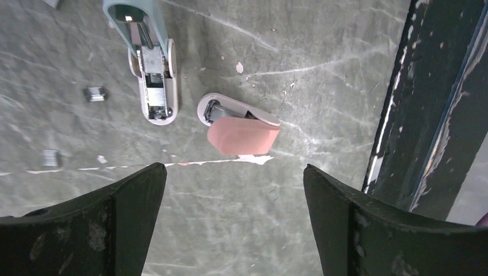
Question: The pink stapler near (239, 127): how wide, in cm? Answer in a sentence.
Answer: The pink stapler near (239, 127) measures 6.8 cm across.

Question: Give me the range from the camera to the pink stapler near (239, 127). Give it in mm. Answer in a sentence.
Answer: The z-distance from the camera to the pink stapler near (239, 127) is 165 mm.

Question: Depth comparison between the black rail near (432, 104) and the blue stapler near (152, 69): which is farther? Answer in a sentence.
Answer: As for the black rail near (432, 104) and the blue stapler near (152, 69), the farther away is the black rail.

